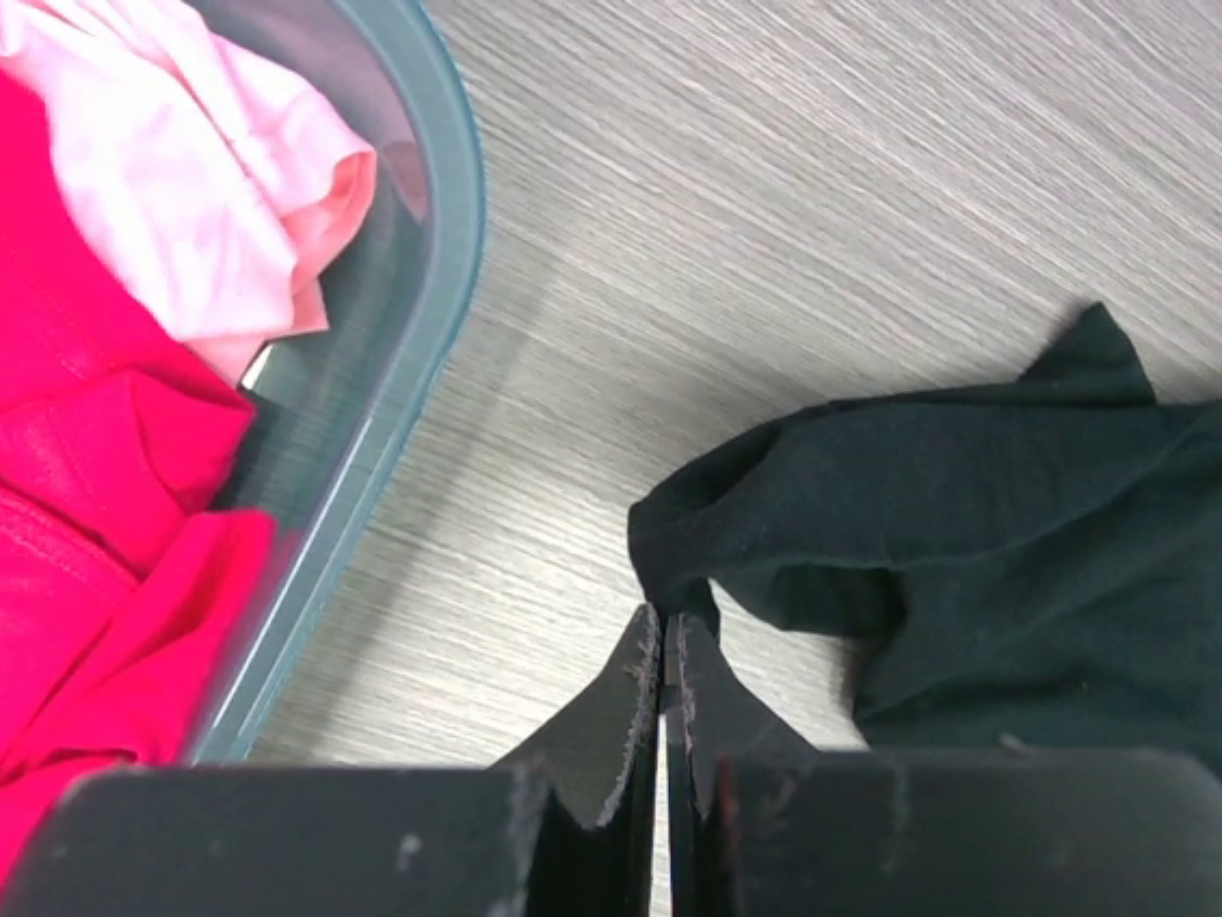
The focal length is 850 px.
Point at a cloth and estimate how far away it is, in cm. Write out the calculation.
Pixel: (217, 182)
Opposite edges: (84, 235), (267, 60)
Size in pixels = √((267 − 84)² + (235 − 60)²) = 253 px
True size ≈ 7.5 cm
Distance = focal length × true size / size in pixels = 850 × 7.5 / 253 = 25.2 cm
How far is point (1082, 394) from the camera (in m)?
0.357
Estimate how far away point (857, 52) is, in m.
0.317
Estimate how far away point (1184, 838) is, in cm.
3.2
